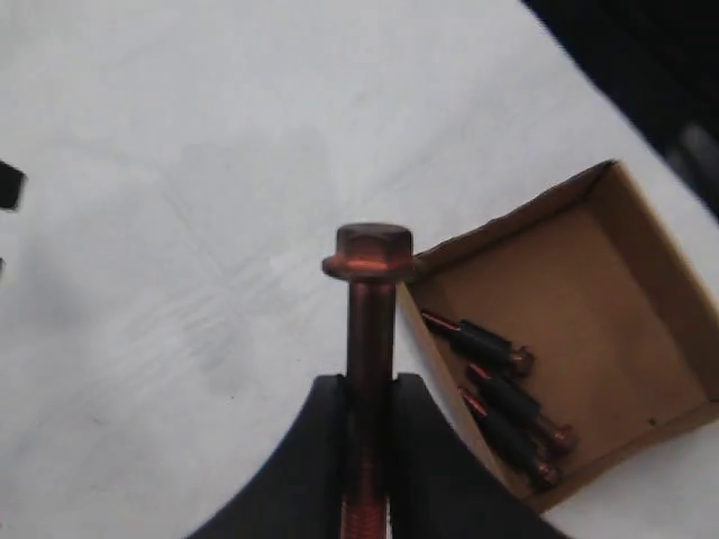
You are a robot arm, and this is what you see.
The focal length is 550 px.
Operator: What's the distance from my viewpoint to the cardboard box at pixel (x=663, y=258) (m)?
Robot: That's 0.349 metres.
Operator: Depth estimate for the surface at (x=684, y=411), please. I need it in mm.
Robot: 360 millimetres or so.
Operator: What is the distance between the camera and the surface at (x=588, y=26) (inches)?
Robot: It's 17.9 inches away.
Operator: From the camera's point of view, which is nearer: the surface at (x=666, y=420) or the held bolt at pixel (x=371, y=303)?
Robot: The held bolt at pixel (x=371, y=303), it seems.
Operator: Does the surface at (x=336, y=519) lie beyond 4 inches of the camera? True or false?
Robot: False
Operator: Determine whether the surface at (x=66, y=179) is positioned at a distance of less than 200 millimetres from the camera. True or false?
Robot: False
